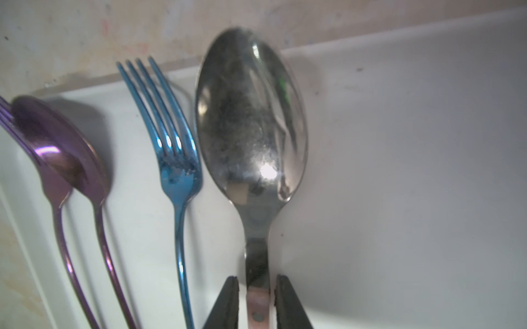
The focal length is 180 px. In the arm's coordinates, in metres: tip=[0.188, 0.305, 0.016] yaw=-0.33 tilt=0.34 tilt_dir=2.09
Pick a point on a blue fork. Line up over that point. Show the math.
Blue fork: at (178, 171)
Where the gripper would land: (261, 273)
Gap right in the image: about -0.036 m
Gap up in the image: about 0.051 m
Image right, in the arm's axes = (cos(yaw), sin(yaw)) = (cos(-0.33), sin(-0.33)) = (0.946, -0.324)
Image up, in the arm's axes = (-sin(yaw), cos(yaw)) = (0.324, 0.946)
Move = gap right * image right + gap up * image up = -0.036 * (0.946, -0.324) + 0.051 * (0.324, 0.946) = (-0.018, 0.060) m
Target = tip + move = (0.188, 0.305) + (-0.018, 0.060) = (0.170, 0.365) m
Distance to move = sqrt((-0.018)^2 + 0.060^2) = 0.063 m
Lined up to begin with (within 0.02 m)? 0.063 >= 0.02, so no
